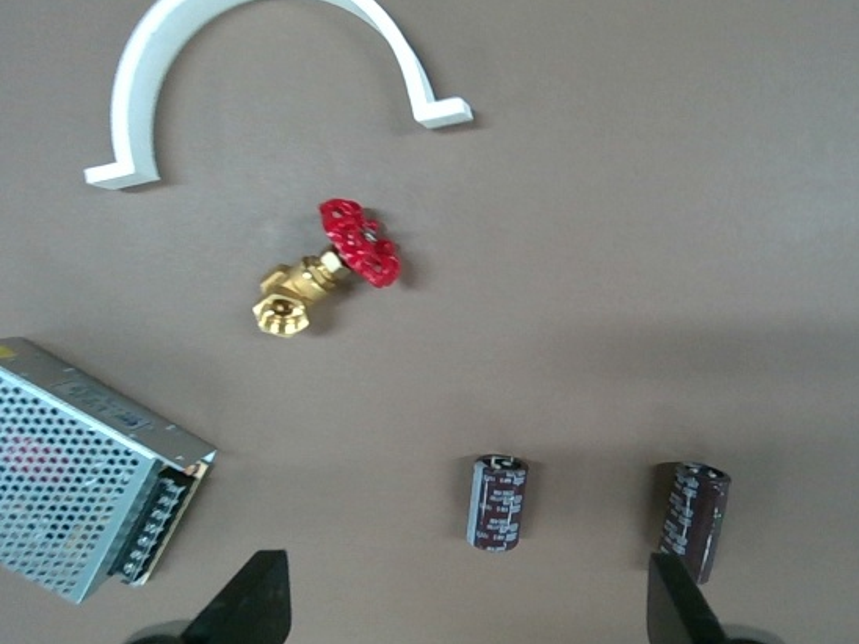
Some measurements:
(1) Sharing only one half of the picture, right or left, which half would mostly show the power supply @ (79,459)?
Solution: left
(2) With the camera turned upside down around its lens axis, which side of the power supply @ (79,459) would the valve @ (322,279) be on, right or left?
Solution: left
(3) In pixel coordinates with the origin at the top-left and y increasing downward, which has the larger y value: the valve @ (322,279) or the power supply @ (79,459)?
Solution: the power supply
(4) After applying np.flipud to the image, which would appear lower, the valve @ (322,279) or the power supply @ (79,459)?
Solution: the valve
